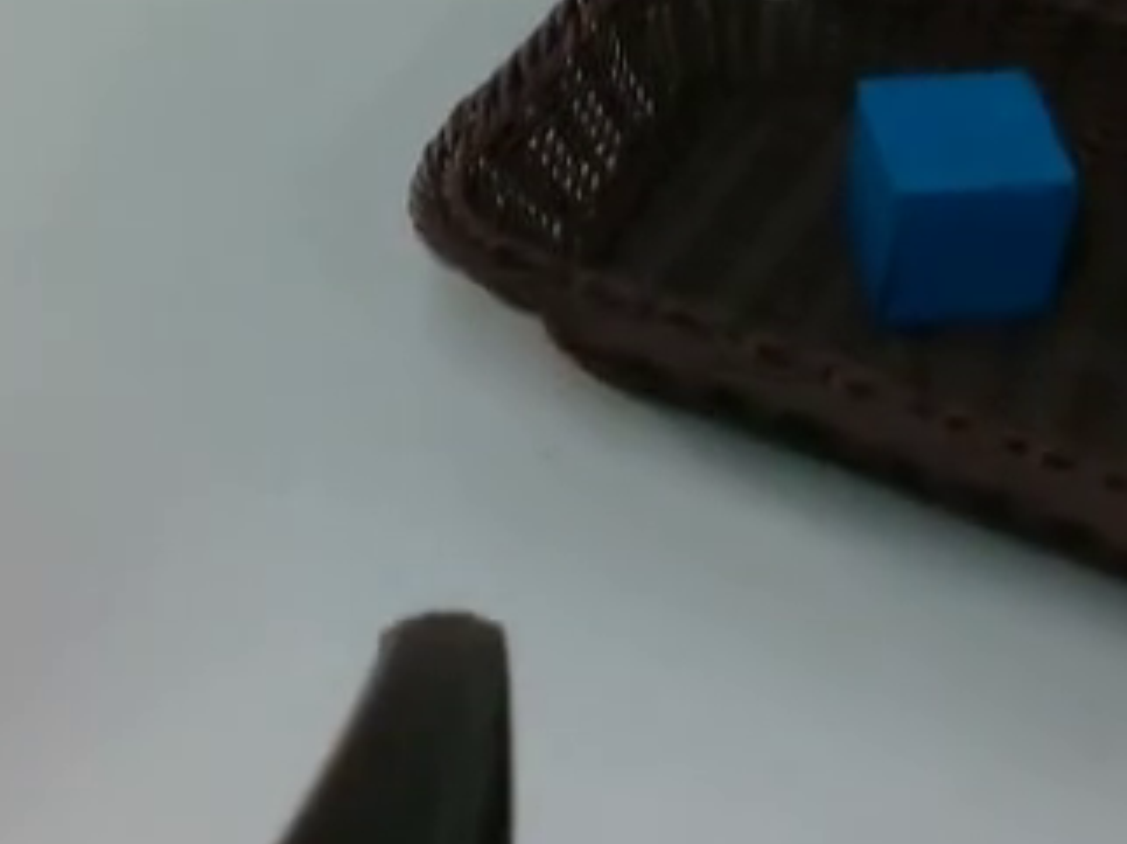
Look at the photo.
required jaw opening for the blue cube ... 64 mm
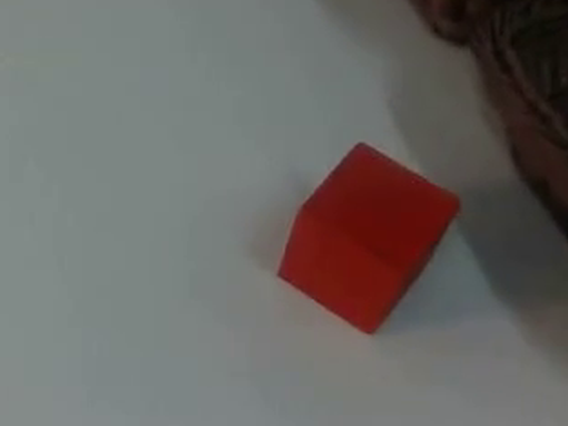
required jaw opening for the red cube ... 52 mm
